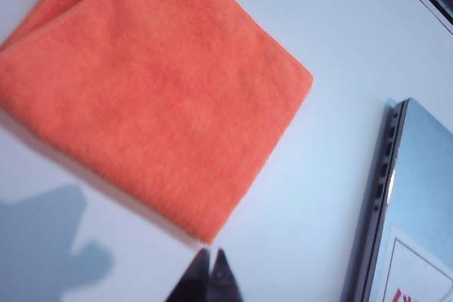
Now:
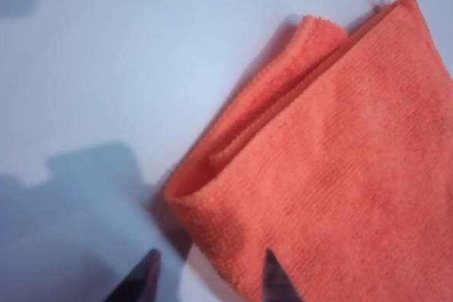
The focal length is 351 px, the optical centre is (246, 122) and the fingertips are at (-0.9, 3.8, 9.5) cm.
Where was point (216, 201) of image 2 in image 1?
[2, 68]
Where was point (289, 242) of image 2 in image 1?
[86, 104]
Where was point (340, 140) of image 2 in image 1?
[123, 37]
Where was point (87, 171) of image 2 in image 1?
out of view
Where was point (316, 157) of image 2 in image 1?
[103, 48]
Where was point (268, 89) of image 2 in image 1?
[56, 7]
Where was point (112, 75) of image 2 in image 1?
out of view
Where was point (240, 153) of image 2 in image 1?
[23, 40]
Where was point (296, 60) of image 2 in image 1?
out of view
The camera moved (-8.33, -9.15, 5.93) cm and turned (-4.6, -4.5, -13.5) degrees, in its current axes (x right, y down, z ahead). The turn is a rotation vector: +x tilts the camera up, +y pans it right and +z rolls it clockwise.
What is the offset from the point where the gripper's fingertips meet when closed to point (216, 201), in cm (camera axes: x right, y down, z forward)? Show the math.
Same point in image 1: (2, 68)
Lens distortion: small
Without the rotation = (2, 68) rotated by (4.6, 4.5, 13.5) degrees = (58, -9)
Shift in y = -9 - 201 = -210 px
Pixels from centre = -9 - 122 = -131 px
Depth = (focal length · move down - pixels from centre · move ahead) / shift = (351 · (-9.15) - (-131) · 5.93) / (-210) = (-3211.65 - (-776.83)) / (-210) = -2434.82 / (-210) = 11.6 cm
Right of the camera = (x - centre x) · depth / focal length = (216 - 246) · 11.6 / 351 = -1.0 cm
Down from the camera = (y - centre y) · depth / focal length = (201 - 122) · 11.6 / 351 = 2.6 cm
From the fingertips = (right, down, depth) - fingertips = (-1.0, 2.6, 11.6) - (-0.9, 3.8, 9.5) = (-0.1, -1.2, 2.1) cm
Between the fingers? no
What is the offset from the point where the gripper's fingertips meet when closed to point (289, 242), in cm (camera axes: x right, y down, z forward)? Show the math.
Same point in image 1: (86, 104)
Lens distortion: small
Without the rotation = (86, 104) rotated by (4.6, 4.5, 13.5) degrees = (128, 44)
Shift in y = 44 - 242 = -198 px
Pixels from centre = 44 - 122 = -78 px
Depth = (focal length · move down - pixels from centre · move ahead) / shift = (351 · (-9.15) - (-78) · 5.93) / (-198) = (-3211.65 - (-462.54)) / (-198) = -2749.11 / (-198) = 13.9 cm
Right of the camera = (x - centre x) · depth / focal length = (289 - 246) · 13.9 / 351 = 1.7 cm
Down from the camera = (y - centre y) · depth / focal length = (242 - 122) · 13.9 / 351 = 4.8 cm
From the fingertips = (right, down, depth) - fingertips = (1.7, 4.8, 13.9) - (-0.9, 3.8, 9.5) = (2.6, 1.0, 4.4) cm
Between the fingers? no
